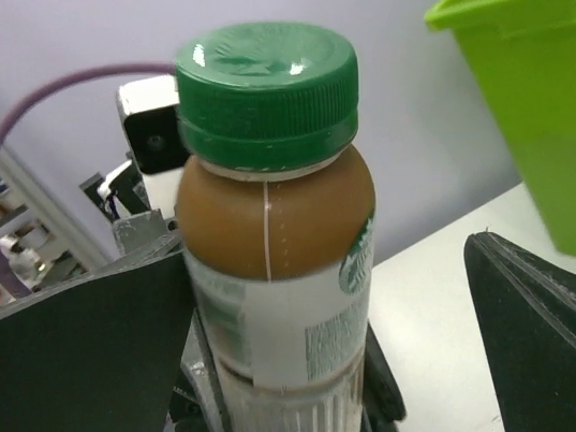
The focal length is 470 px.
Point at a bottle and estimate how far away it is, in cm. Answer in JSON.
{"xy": [275, 199], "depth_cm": 10.0}
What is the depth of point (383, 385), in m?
0.167
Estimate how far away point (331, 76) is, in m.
0.091
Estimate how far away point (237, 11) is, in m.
0.673
